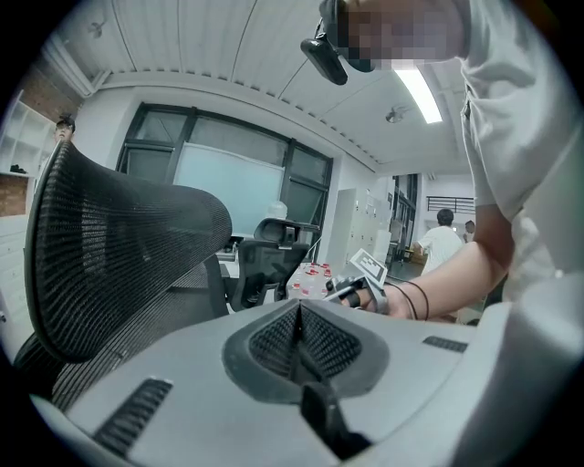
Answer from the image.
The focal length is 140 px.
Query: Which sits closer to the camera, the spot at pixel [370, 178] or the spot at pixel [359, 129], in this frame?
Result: the spot at pixel [359, 129]
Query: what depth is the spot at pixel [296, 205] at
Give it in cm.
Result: 253 cm
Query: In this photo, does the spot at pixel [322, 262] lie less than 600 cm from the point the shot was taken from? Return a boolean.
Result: true
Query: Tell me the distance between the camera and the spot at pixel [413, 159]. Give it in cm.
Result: 214 cm
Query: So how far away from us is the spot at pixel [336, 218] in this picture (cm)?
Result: 240 cm
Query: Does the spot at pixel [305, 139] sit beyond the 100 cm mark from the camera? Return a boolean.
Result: true
